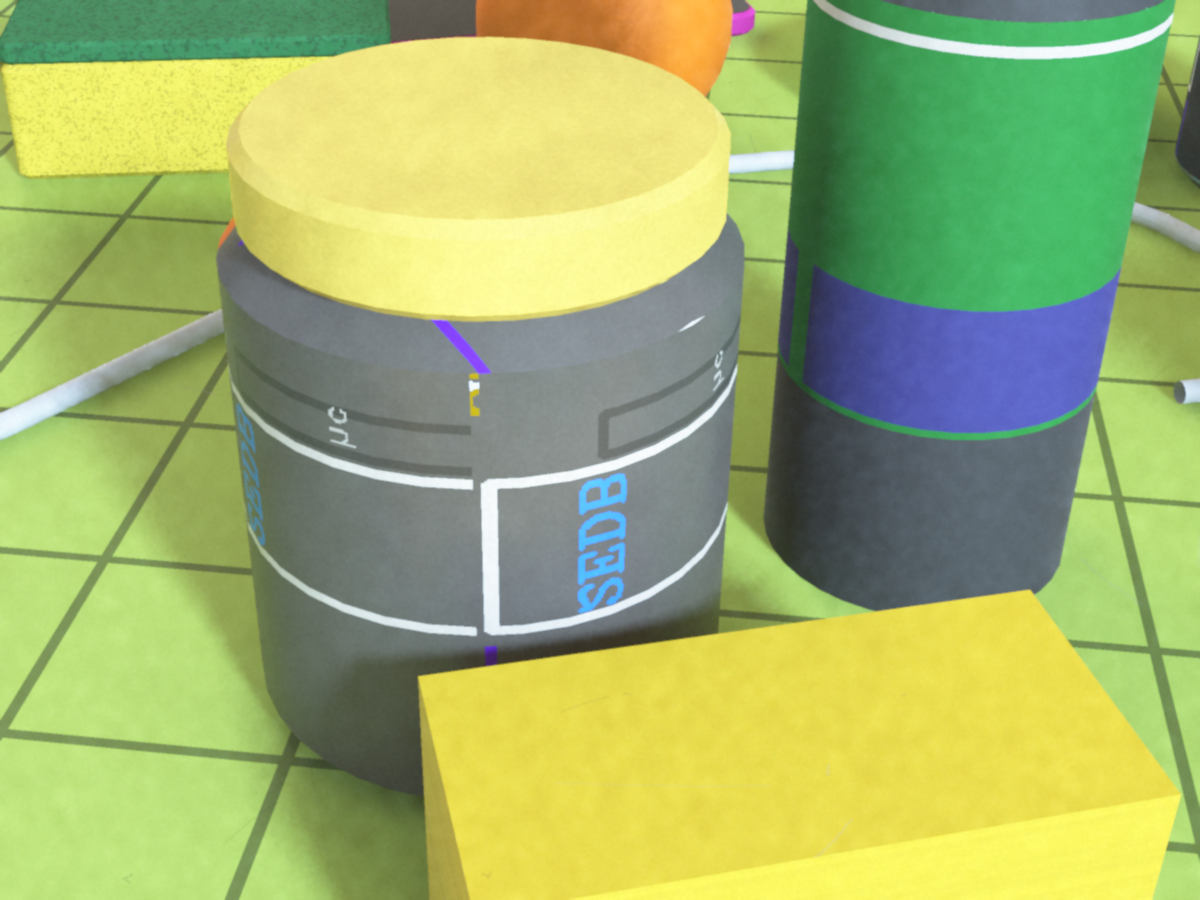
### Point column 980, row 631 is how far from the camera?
roughly 245 millimeters

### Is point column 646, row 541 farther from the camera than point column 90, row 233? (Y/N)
N

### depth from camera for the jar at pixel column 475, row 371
roughly 228 millimeters

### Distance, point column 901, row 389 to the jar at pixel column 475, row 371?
roughly 97 millimeters

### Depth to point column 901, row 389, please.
roughly 296 millimeters

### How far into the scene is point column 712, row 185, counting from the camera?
roughly 239 millimeters

